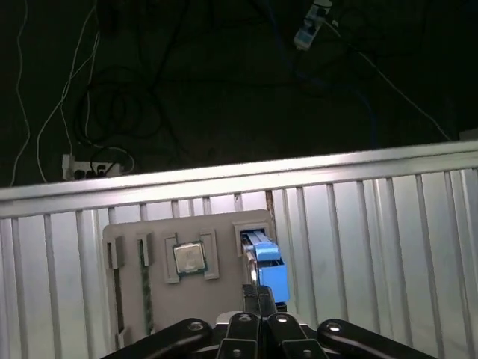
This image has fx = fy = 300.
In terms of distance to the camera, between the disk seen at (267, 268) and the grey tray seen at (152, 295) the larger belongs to the grey tray.
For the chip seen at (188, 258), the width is 3.4 cm.
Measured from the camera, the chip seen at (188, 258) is 35.0 cm away.
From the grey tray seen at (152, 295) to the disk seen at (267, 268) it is 20.4 cm.
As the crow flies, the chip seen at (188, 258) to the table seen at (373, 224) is 23.8 cm.
